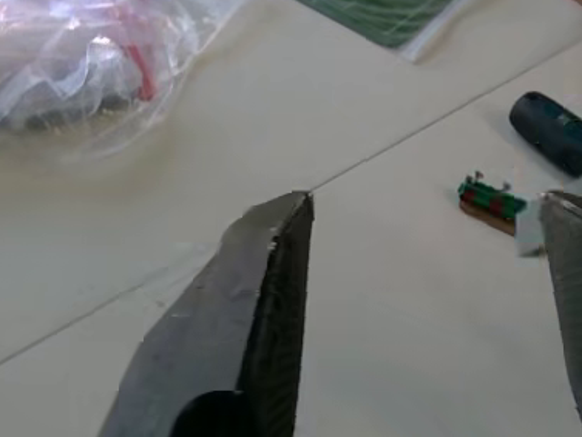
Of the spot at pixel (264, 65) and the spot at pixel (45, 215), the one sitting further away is the spot at pixel (264, 65).
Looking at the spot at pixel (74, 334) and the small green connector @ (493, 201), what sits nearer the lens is the spot at pixel (74, 334).
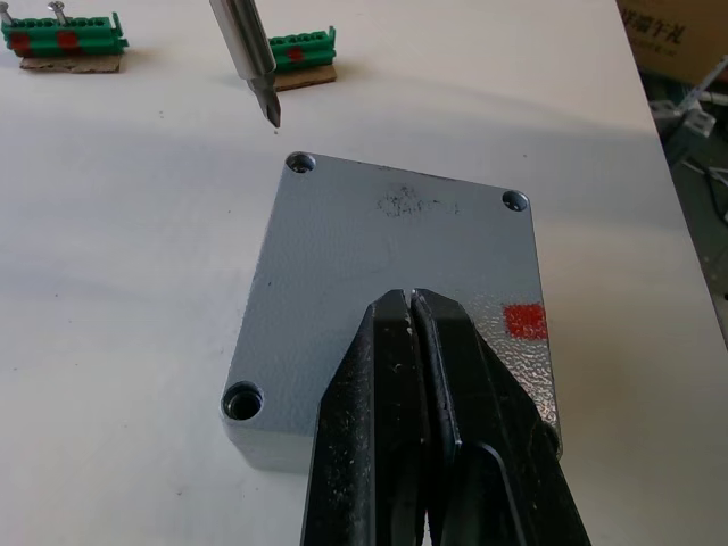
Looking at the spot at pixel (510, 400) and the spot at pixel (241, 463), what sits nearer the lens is the spot at pixel (510, 400).
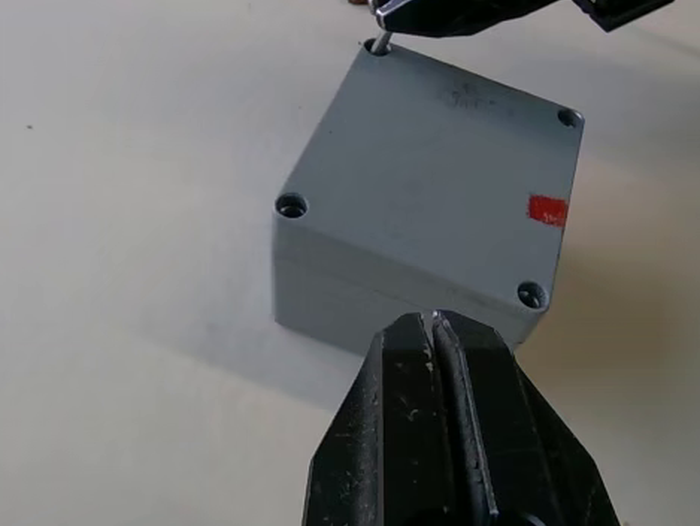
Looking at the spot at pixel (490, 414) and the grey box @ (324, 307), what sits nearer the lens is the spot at pixel (490, 414).
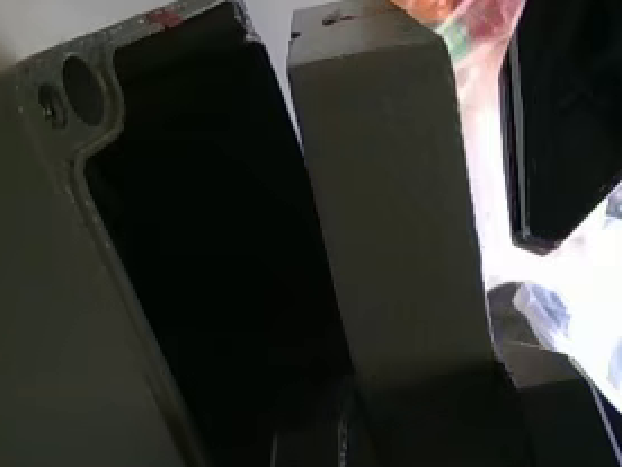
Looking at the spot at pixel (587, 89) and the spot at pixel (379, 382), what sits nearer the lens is the spot at pixel (379, 382).
